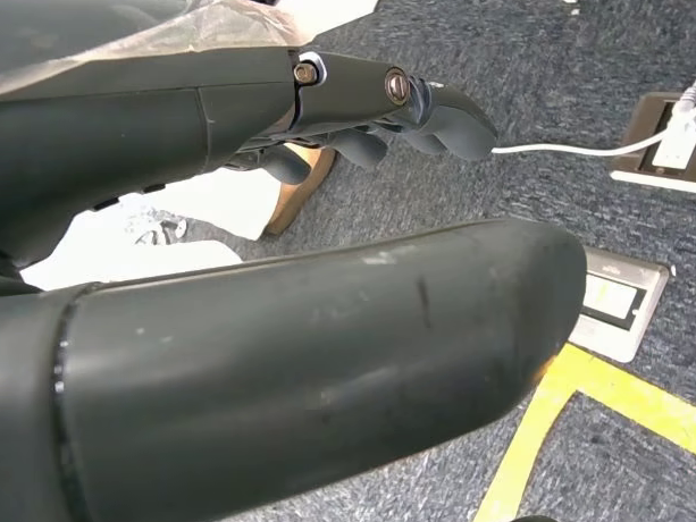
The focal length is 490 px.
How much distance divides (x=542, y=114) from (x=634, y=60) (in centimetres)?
11.7

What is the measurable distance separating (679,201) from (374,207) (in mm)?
418

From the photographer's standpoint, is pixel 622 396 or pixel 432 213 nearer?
pixel 622 396

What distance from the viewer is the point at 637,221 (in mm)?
527

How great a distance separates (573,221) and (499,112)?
0.21 m

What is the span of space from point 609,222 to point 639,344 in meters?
0.14

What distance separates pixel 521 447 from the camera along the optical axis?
0.54 m

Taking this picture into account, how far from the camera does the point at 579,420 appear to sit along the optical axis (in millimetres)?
509

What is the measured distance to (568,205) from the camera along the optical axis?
0.58 metres

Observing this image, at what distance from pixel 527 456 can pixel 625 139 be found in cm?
37.7

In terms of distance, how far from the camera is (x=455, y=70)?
772mm

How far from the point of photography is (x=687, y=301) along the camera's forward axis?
0.48 meters

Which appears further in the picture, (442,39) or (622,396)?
(442,39)

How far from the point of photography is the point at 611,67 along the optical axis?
0.60 m

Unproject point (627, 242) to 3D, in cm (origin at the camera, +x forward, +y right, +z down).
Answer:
(52.7, 30.3, -2.0)

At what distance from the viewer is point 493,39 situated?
2.440 feet

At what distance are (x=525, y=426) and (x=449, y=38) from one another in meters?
0.61

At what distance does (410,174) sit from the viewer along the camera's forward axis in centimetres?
76.3

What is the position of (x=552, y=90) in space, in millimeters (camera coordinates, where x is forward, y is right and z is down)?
(646, 271, -227)

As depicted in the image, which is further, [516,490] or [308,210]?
[308,210]

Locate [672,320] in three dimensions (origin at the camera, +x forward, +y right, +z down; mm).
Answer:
(479, 321, 59)
